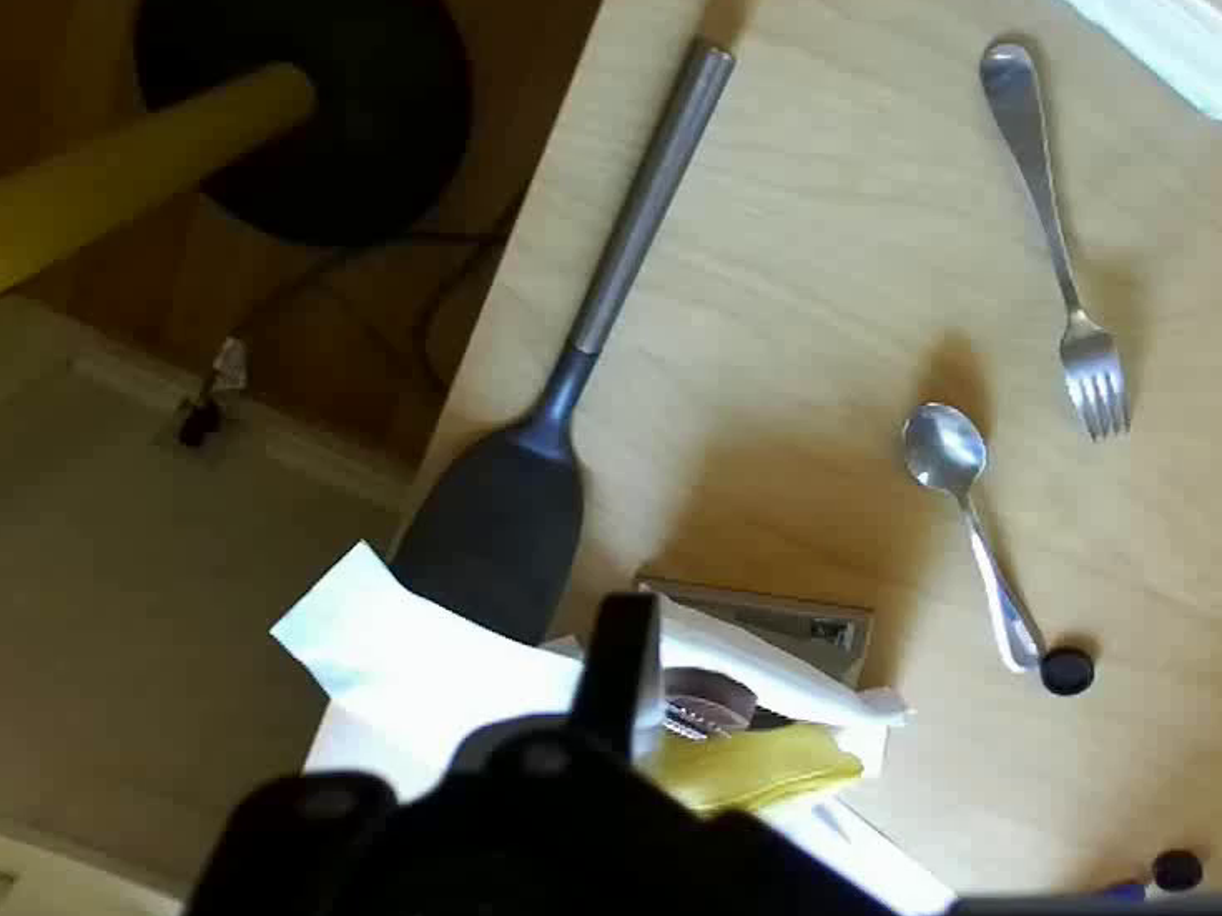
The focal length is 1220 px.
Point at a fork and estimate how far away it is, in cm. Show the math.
Location: (1094, 374)
Edges: (1001, 42), (1110, 435)
Apparent span = sqrt((1110 - 1001)**2 + (435 - 42)**2) = 408 px
Actual span ~ 20.4 cm
Distance = focal length * actual span / apparent span = 1220 * 20.4 / 408 = 61.0 cm
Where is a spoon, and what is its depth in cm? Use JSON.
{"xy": [938, 441], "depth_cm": 63.2}
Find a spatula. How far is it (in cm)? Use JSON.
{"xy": [487, 544], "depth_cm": 65.2}
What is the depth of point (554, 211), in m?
0.597
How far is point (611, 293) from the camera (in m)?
0.594
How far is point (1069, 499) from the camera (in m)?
0.661
